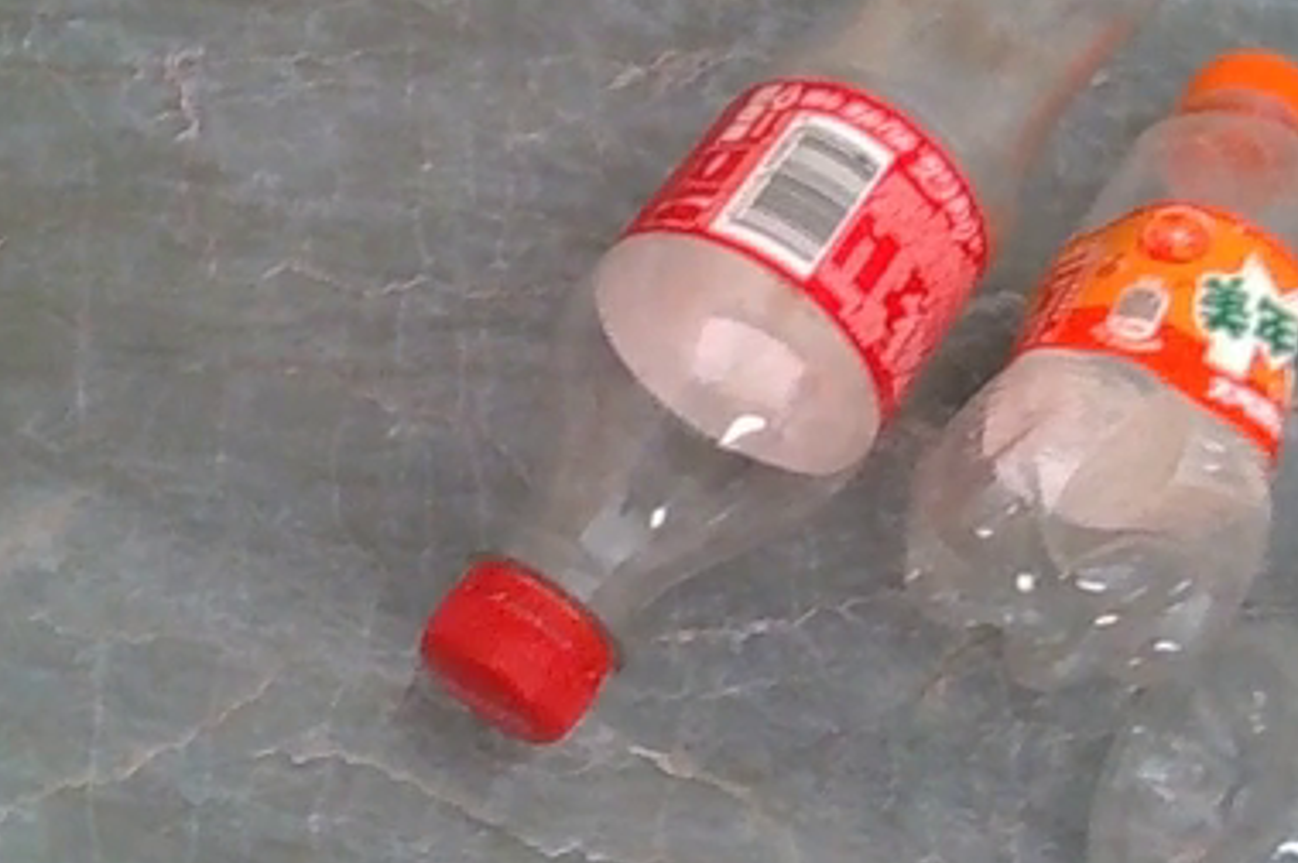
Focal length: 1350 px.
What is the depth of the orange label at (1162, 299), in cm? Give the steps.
Physical size ≈ 4.8 cm
Edge pixels: (1061, 255), (1296, 357)
Size in pixels = √((1296 − 1061)² + (357 − 255)²) = 256 px
Distance from the camera = focal length × physical size ÷ size in pixels = 1350 × 4.8 ÷ 256 = 25.3 cm
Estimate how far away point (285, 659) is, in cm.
24.9
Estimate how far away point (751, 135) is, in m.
0.248
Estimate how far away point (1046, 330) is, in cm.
26.0
